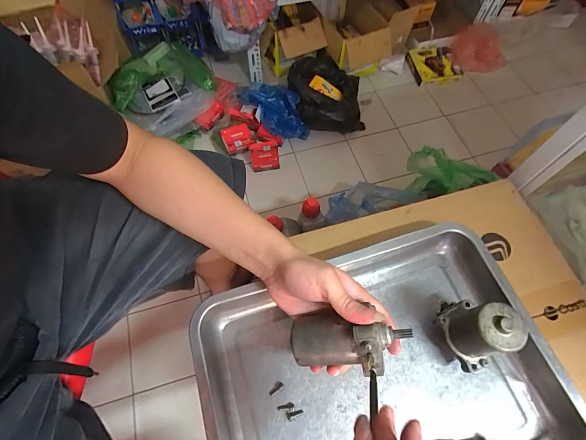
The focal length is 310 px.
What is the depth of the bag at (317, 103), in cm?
114.6
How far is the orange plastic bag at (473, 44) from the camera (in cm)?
129.1
